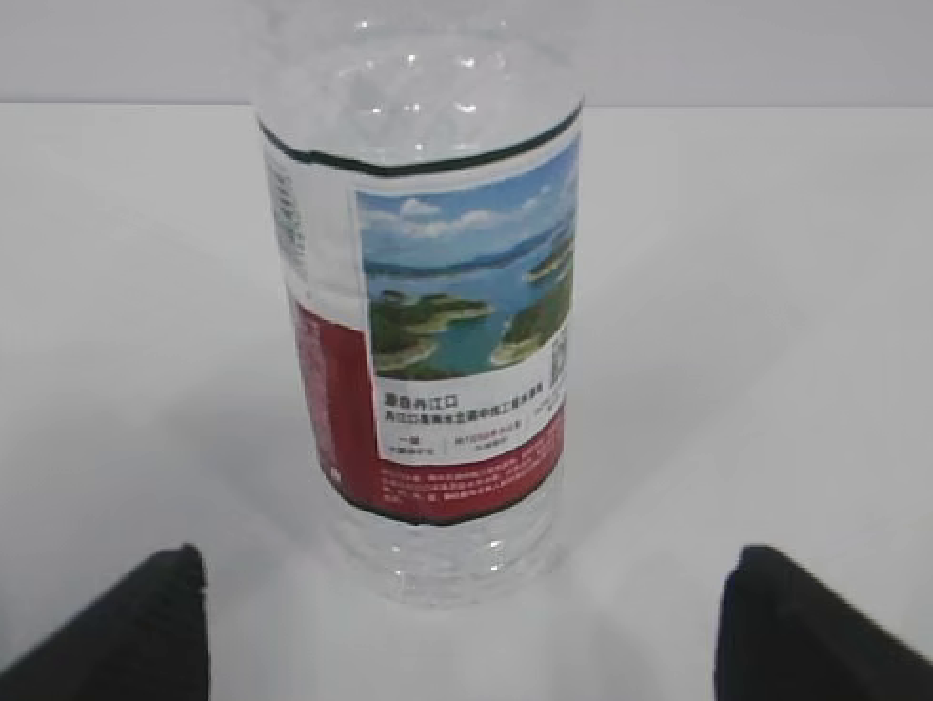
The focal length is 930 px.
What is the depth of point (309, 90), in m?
0.157
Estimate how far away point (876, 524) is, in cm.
25.6
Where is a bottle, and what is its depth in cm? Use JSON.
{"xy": [416, 92], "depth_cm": 15.4}
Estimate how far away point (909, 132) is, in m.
0.434
